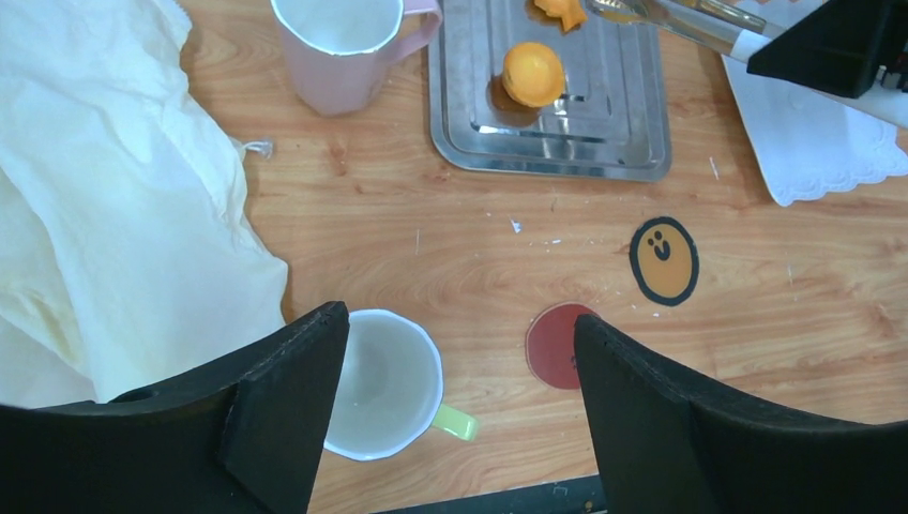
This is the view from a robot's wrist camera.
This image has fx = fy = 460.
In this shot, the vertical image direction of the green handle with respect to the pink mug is down.
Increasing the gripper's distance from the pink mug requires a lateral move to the right.
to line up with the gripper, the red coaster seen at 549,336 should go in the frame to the left.
